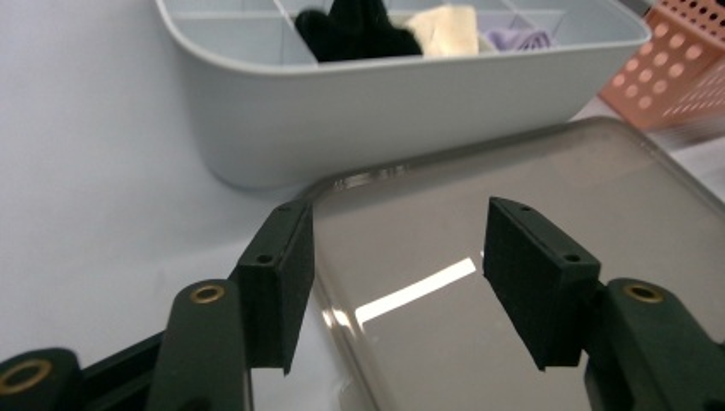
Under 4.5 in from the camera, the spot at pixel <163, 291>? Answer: No
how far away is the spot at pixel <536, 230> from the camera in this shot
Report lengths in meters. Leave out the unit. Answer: 0.082
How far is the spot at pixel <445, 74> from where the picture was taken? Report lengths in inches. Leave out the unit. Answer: 6.9
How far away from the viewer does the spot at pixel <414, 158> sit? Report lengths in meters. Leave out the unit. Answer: 0.230
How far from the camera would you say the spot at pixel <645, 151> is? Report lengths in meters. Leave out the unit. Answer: 0.307
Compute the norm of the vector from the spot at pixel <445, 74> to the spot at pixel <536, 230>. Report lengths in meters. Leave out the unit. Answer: 0.114
